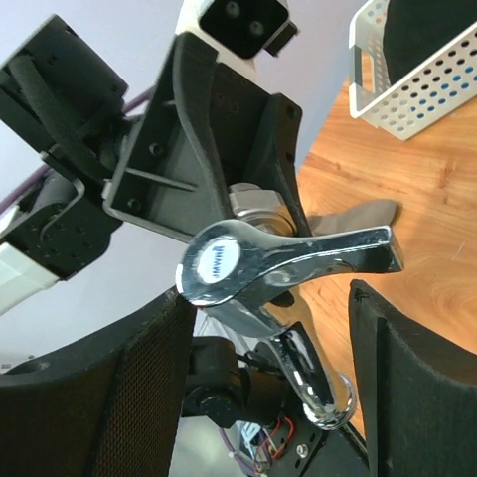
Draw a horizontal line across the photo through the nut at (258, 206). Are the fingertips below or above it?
Below
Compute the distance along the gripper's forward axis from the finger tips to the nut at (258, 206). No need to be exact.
4 centimetres
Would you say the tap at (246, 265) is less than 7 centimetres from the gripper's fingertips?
Yes
